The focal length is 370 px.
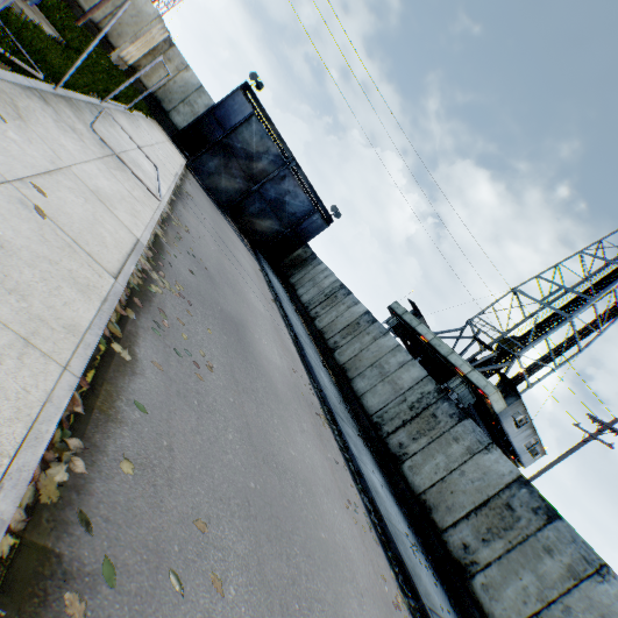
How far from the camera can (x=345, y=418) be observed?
12920mm

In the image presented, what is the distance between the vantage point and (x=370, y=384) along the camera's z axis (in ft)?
52.3

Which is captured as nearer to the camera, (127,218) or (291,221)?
(127,218)

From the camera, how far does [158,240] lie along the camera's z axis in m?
7.75

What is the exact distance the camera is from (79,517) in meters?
2.35

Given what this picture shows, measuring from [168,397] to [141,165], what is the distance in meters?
8.17

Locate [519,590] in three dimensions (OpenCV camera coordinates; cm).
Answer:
(493, 658, 865)

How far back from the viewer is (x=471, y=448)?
11605mm

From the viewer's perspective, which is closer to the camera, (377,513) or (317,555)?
(317,555)

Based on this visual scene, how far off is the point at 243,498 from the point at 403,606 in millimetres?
4484

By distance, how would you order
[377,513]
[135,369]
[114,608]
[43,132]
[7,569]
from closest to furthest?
1. [7,569]
2. [114,608]
3. [135,369]
4. [43,132]
5. [377,513]

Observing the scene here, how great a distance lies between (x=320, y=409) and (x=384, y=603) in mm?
5753

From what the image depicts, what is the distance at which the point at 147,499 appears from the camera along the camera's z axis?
292cm

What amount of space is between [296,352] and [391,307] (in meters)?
20.6

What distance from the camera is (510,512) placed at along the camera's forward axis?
9.84 meters

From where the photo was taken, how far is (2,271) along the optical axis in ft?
9.32

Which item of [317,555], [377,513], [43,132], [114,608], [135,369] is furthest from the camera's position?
[377,513]

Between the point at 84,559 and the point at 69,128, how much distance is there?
6.98 metres

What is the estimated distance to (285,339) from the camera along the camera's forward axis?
46.0 feet

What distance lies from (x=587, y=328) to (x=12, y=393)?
36554 mm

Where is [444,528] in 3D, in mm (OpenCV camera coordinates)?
(3811, 6194, 10445)

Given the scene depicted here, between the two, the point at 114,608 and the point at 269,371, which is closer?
the point at 114,608

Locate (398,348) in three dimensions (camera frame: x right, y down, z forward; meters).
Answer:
(4.02, 1.77, 16.56)
